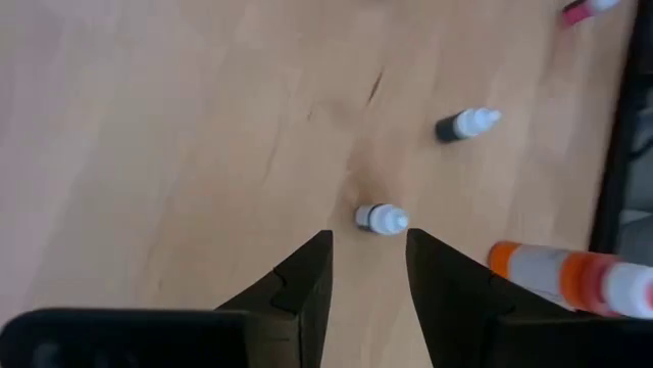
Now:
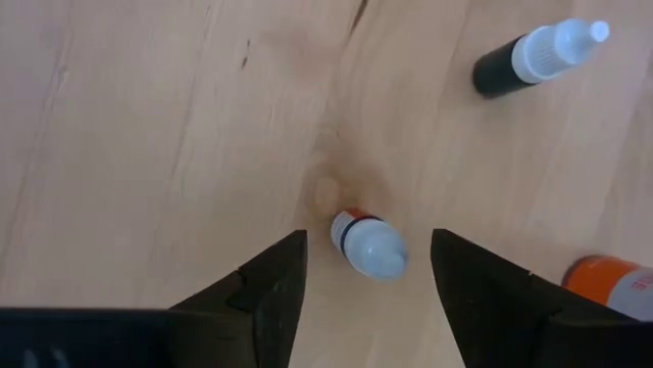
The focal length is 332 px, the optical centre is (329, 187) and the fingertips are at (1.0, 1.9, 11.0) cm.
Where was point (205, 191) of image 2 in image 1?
[282, 193]
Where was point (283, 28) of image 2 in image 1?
[332, 97]
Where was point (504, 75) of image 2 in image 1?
[451, 132]
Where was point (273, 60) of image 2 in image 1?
[326, 116]
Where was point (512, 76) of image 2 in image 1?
[455, 133]
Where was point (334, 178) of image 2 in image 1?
[357, 184]
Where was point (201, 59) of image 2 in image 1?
[285, 114]
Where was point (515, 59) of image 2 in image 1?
[455, 126]
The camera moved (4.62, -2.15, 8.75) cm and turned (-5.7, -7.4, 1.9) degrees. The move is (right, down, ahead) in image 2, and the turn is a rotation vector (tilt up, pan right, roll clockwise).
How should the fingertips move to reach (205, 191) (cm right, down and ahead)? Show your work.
Match in image 1: (282, 193)
Lens distortion: small
With the camera's turn undone = (282, 193) rotated by (5.7, 7.4, -1.9) degrees = (325, 161)
Shift in x = 325 - 205 = 120 px
Pixels from centre = 325 - 329 = -4 px
Depth = (focal length * move right - pixels from centre * move ahead) / shift = (332 * 4.62 - (-4) * 8.75) / 120 = (1533.84 - (-35)) / 120 = 1568.84 / 120 = 13.1 cm
Right of the camera = (x - centre x) * depth / focal length = (205 - 329) * 13.1 / 332 = -4.9 cm
Down from the camera = (y - centre y) * depth / focal length = (191 - 187) * 13.1 / 332 = 0.2 cm
Offset = (right, down, depth) - fingertips = (-4.9, 0.2, 13.1) - (1.0, 1.9, 11.0) = (-5.9, -1.7, 2.1) cm
Is that point where the fingertips would close? no
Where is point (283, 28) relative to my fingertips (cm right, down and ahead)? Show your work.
Match in image 1: (332, 97)
Lens distortion: small
With the camera's turn undone = (332, 97) rotated by (5.7, 7.4, -1.9) degrees = (372, 59)
Shift in x = 372 - 283 = 89 px
Pixels from centre = 372 - 329 = 43 px
Depth = (focal length * move right - pixels from centre * move ahead) / shift = (332 * 4.62 - 43 * 8.75) / 89 = (1533.84 - 376.25) / 89 = 1157.59 / 89 = 13.0 cm
Right of the camera = (x - centre x) * depth / focal length = (283 - 329) * 13.0 / 332 = -1.8 cm
Down from the camera = (y - centre y) * depth / focal length = (28 - 187) * 13.0 / 332 = -6.2 cm
Offset = (right, down, depth) - fingertips = (-1.8, -6.2, 13.0) - (1.0, 1.9, 11.0) = (-2.8, -8.1, 2.0) cm
Is that point where the fingertips would close? no
